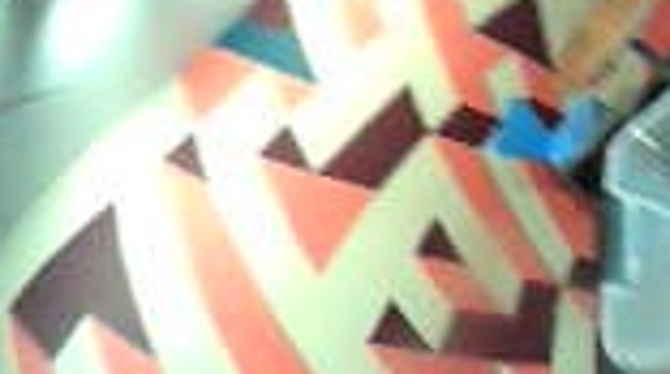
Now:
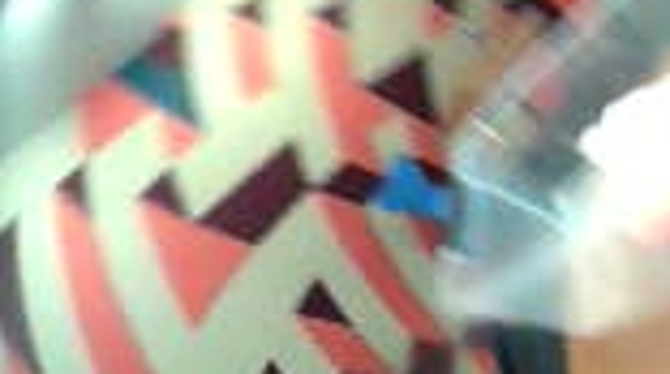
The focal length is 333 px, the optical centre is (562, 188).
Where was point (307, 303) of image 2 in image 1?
[426, 243]
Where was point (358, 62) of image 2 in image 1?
[466, 5]
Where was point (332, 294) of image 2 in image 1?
[449, 234]
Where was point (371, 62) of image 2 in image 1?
[479, 3]
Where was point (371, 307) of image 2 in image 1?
[485, 246]
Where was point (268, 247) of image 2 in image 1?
[388, 191]
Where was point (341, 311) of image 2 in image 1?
[457, 251]
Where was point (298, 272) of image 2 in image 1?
[418, 214]
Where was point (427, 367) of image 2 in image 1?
[534, 305]
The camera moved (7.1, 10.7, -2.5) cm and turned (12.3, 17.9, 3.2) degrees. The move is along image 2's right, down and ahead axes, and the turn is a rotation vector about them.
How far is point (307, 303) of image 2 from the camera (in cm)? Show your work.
Match in image 1: (426, 243)
Lens distortion: too large to triangulate
Depth by eye ≈ 127.4 cm
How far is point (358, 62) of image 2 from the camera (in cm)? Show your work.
Match in image 1: (466, 5)
Lens distortion: too large to triangulate
Depth by eye ≈ 211.6 cm
